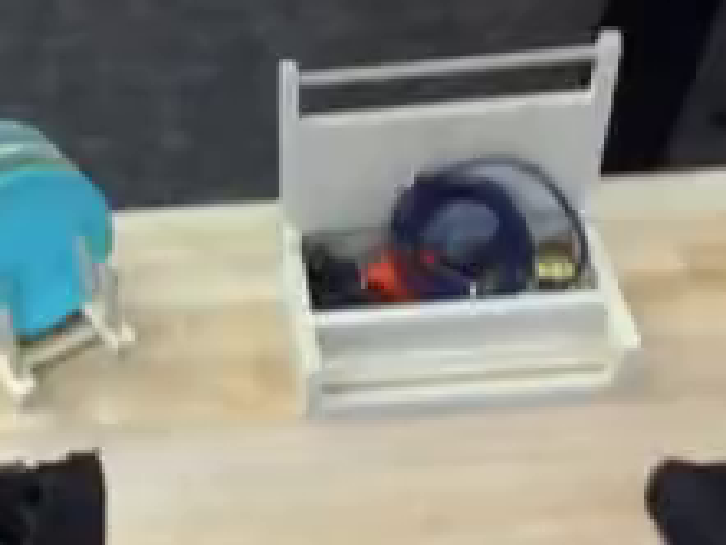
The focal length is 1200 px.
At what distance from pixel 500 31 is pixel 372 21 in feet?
0.796

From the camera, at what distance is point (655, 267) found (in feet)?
2.614

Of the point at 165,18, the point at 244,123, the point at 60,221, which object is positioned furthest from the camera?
the point at 165,18

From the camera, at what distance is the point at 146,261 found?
77.7 centimetres

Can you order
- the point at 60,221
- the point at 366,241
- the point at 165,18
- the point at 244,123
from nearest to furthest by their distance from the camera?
the point at 60,221
the point at 366,241
the point at 244,123
the point at 165,18

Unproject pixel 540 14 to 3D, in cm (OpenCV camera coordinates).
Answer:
(32.4, -49.0, 249.2)

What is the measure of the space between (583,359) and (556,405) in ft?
0.102

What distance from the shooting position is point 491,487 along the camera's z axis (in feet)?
2.215

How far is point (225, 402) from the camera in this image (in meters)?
0.703

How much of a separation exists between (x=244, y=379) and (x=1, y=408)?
0.483 ft

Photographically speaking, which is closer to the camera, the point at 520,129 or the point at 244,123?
the point at 520,129

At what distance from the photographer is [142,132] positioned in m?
2.217

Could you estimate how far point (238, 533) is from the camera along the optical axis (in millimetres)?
641

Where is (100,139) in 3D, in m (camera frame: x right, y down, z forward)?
(-0.483, -0.249, 2.197)

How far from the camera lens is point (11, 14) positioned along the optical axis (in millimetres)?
2439

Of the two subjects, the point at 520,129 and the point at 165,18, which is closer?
the point at 520,129

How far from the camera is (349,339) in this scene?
700mm

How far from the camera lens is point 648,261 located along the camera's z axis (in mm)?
801

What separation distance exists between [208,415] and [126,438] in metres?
0.050

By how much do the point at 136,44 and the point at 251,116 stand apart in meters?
0.319

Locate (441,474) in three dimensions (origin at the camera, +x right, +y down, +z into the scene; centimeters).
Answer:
(4.3, 11.2, 67.9)

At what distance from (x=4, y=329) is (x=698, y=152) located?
5.661 feet

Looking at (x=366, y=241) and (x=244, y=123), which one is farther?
(x=244, y=123)
